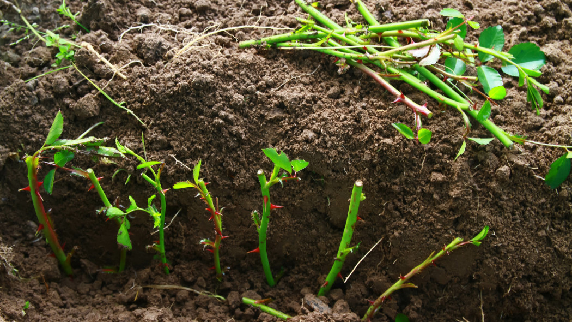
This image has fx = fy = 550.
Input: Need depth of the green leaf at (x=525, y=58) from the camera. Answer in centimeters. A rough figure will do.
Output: 59
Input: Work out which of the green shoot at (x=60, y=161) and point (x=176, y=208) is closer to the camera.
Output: green shoot at (x=60, y=161)
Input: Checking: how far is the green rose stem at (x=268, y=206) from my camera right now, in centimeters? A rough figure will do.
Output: 53
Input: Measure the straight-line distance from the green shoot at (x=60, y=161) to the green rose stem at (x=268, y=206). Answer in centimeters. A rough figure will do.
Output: 20
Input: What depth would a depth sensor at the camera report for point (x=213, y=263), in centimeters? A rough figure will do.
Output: 61
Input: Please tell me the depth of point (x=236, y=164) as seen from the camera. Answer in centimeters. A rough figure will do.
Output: 59
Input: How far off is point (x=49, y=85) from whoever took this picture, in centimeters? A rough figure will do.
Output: 63
